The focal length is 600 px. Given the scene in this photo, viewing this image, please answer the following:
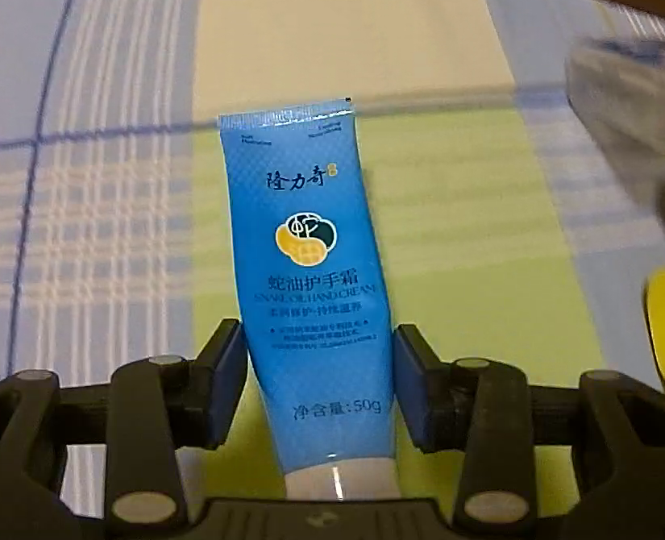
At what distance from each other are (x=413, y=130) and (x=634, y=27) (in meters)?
0.153

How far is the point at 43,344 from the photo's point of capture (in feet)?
0.679

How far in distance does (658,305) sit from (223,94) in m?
0.205

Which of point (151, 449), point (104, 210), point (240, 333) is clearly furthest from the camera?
point (104, 210)

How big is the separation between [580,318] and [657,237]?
0.057 metres

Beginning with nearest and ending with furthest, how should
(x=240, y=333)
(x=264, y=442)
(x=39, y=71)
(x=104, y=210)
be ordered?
1. (x=240, y=333)
2. (x=264, y=442)
3. (x=104, y=210)
4. (x=39, y=71)

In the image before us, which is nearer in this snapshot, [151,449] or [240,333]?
[151,449]

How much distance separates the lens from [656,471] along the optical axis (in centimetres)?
6.6

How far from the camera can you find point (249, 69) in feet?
0.852

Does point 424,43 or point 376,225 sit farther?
point 424,43

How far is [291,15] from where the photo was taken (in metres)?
0.273

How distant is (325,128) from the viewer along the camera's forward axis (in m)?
0.185

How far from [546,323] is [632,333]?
0.037 m

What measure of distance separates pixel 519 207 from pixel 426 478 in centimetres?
11.4

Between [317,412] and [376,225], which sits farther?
[376,225]

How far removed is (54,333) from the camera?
209 millimetres

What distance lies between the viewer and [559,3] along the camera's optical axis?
28.4 centimetres

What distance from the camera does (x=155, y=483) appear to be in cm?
6.9

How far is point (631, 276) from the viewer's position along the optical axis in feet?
0.742

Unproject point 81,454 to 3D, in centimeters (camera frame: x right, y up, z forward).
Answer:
(-8.6, -6.6, 19.0)

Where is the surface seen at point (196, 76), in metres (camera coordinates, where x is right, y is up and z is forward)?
(-0.062, 0.087, 0.257)

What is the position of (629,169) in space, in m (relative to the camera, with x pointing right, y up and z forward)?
(0.135, 0.042, 0.246)

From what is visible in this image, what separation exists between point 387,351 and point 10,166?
186 mm
